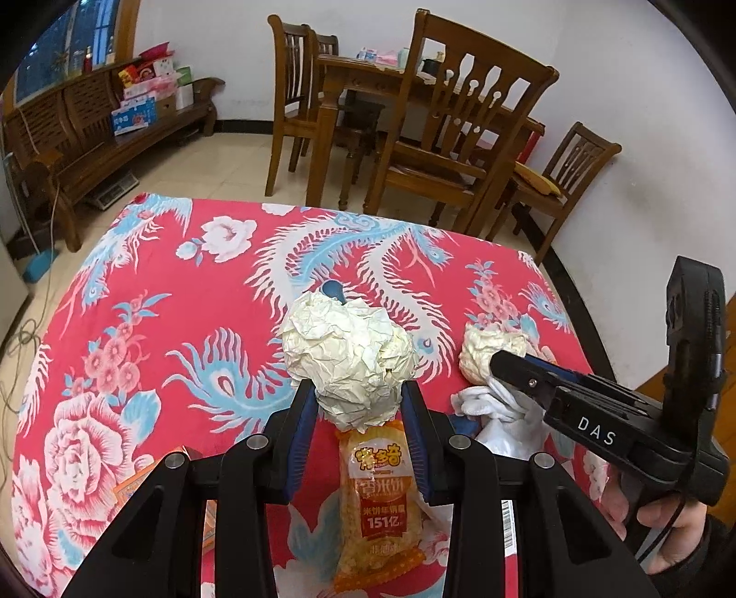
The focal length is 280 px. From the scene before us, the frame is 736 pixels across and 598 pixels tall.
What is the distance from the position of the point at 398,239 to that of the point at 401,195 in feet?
4.67

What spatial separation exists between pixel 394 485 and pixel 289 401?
0.08m

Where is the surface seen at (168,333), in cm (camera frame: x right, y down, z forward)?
(-14.2, 1.4, 17.4)

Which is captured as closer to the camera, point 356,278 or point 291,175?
point 356,278

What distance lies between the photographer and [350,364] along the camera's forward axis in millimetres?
104

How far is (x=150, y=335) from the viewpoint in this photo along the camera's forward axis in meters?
0.17

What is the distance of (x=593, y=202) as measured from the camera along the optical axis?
1073mm

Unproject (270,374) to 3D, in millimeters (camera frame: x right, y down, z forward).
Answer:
(-60, 39, 177)

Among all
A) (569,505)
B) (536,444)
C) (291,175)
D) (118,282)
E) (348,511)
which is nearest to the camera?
(569,505)

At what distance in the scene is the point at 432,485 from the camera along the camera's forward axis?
0.07 meters

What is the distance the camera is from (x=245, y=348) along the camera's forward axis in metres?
0.18

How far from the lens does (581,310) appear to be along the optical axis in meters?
1.17

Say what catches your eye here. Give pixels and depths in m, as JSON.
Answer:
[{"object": "bigger paper ball", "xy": [347, 357], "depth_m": 0.105}]

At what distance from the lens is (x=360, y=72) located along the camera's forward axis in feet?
2.19

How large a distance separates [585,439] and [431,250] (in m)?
0.26

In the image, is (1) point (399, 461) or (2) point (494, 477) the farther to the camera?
(1) point (399, 461)

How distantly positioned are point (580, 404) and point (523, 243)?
73.16 inches

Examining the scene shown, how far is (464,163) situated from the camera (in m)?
0.76
